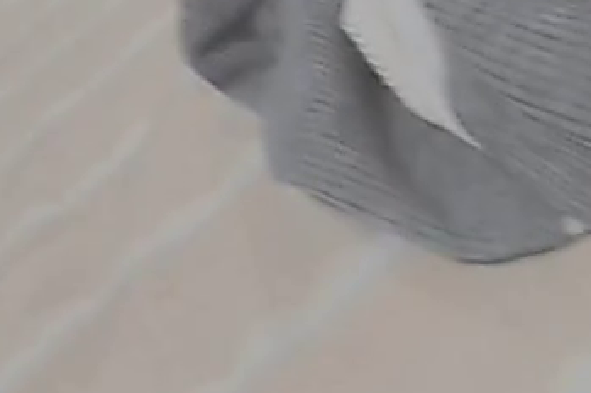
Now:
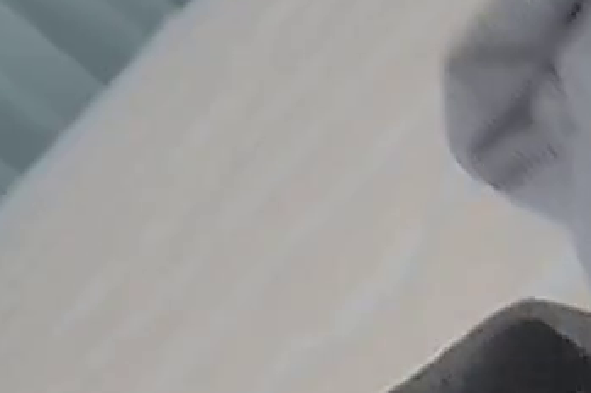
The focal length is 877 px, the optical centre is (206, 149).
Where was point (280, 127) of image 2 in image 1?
[51, 28]
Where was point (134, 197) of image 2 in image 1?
out of view
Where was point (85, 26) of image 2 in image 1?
out of view
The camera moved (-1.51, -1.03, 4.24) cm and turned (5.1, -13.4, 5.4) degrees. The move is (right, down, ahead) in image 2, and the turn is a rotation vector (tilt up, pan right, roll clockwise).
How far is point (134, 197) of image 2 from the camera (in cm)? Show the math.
Match in image 1: out of view, so can't triangulate
Depth by eye ≈ 64.7 cm
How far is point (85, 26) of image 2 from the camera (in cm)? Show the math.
Match in image 1: out of view, so can't triangulate
Depth by eye ≈ 137.1 cm
